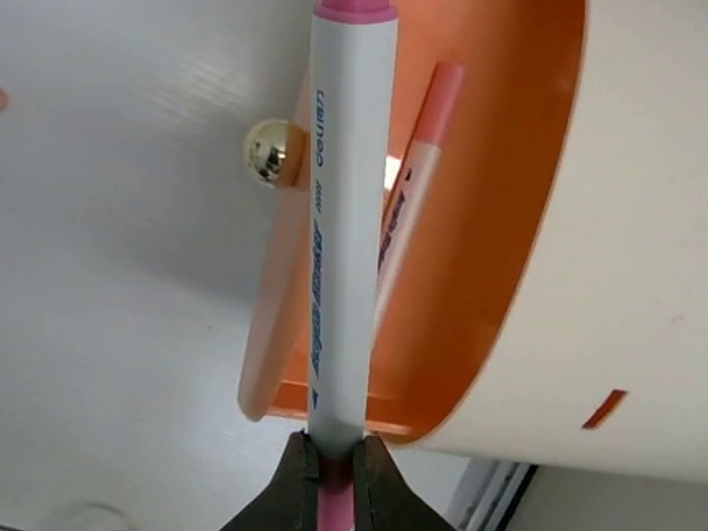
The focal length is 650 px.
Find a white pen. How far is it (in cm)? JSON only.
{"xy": [342, 229], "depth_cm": 11.3}
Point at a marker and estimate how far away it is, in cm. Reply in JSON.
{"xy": [418, 147], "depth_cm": 24.5}
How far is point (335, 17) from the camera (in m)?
0.092
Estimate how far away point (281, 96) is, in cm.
40.3
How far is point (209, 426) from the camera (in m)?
0.463
